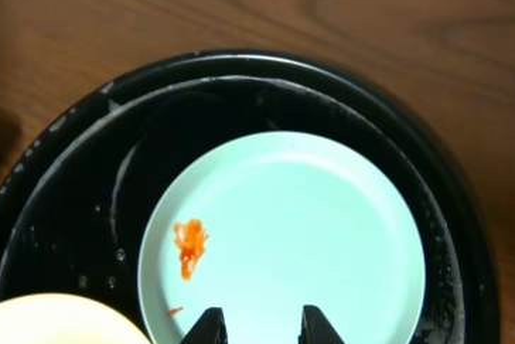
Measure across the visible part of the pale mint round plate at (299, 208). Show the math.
Real size ≈ 18.8 cm
Edges: (149, 332), (409, 213)
Apparent size = sqrt((409 - 149)^2 + (332 - 213)^2) = 286 px
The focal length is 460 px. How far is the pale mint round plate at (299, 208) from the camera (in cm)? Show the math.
Distance = focal length * real size / apparent size = 460 * 18.8 / 286 = 30.2 cm
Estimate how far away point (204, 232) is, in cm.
32.4
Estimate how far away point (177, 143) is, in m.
0.359
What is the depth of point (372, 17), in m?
0.376
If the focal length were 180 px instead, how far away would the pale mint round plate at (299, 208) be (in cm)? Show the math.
Distance = focal length * real size / apparent size = 180 * 18.8 / 286 = 11.8 cm
